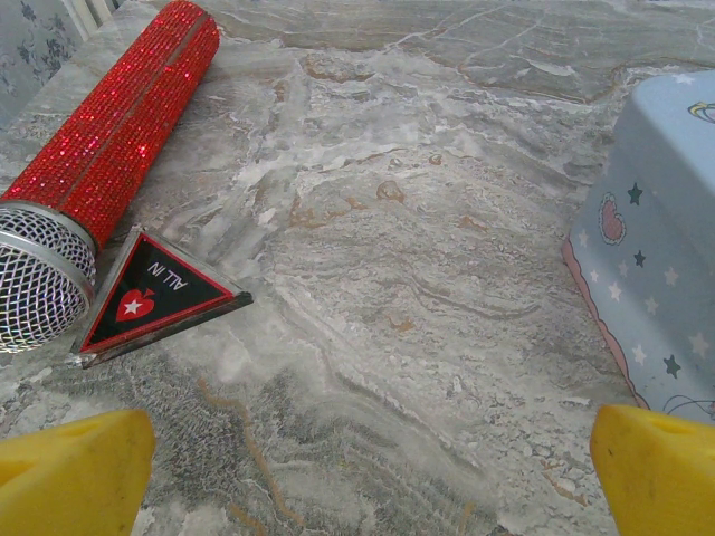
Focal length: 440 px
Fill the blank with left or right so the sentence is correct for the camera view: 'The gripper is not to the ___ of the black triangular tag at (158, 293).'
Left.
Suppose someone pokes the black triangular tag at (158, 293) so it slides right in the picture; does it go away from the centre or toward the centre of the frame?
Toward the centre.
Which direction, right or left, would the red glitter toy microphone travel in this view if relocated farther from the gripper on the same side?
Left.
